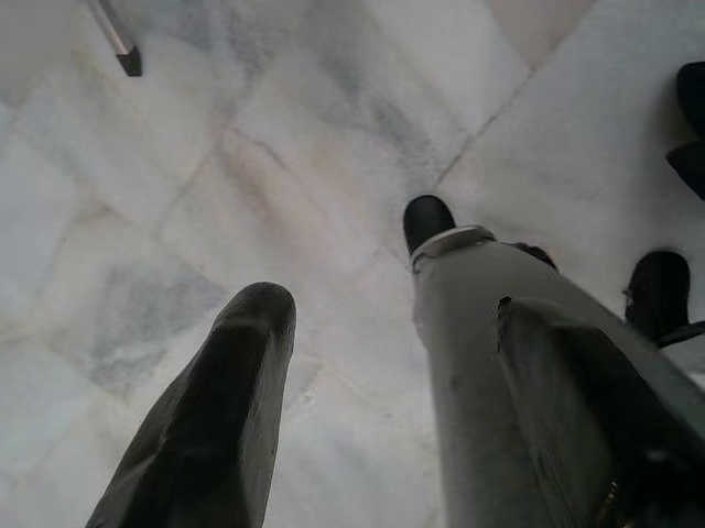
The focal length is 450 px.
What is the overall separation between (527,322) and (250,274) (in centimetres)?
59.6

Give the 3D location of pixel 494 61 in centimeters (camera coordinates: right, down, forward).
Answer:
(18.0, -27.4, 58.6)

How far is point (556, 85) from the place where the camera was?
0.583 m

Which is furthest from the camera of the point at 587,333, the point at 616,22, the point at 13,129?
the point at 13,129

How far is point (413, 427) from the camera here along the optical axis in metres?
0.671

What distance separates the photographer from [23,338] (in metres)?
0.702

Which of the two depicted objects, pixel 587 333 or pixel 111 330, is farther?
pixel 111 330

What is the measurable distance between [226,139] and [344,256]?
9.33 inches

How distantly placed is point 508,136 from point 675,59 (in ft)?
0.747

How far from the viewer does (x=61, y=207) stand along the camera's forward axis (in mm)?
663

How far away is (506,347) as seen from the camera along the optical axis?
0.100 metres

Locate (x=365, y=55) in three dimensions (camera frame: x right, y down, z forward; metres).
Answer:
(0.009, -0.287, 0.598)

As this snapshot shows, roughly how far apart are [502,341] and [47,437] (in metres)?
0.868

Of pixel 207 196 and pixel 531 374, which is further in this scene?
pixel 207 196

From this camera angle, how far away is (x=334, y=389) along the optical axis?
67.2cm

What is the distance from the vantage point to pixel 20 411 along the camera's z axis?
72.2 cm

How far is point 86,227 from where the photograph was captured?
2.181 ft

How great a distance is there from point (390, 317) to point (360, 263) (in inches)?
3.53

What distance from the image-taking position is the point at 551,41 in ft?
1.891

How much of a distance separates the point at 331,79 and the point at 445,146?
18.2cm

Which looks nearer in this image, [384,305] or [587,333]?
[587,333]

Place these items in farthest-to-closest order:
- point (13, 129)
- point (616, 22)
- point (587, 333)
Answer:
1. point (13, 129)
2. point (616, 22)
3. point (587, 333)

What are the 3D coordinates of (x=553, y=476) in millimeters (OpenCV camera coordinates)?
(34, 36, 77)
